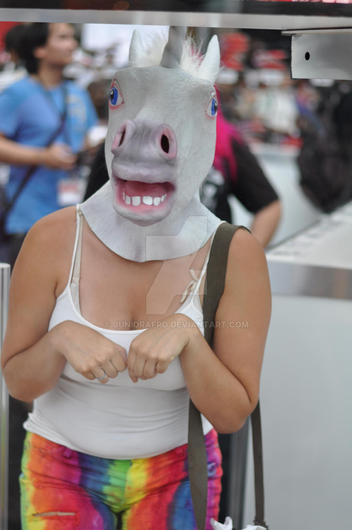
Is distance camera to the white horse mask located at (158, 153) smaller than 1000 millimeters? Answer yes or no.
No

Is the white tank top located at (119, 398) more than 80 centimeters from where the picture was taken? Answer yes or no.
Yes

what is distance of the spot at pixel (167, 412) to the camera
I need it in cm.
About 162.0 centimeters

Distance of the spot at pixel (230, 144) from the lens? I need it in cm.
About 167.8 centimeters

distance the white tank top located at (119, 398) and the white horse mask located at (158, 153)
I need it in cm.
About 45.0 centimeters

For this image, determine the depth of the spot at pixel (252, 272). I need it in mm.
About 1567 millimeters

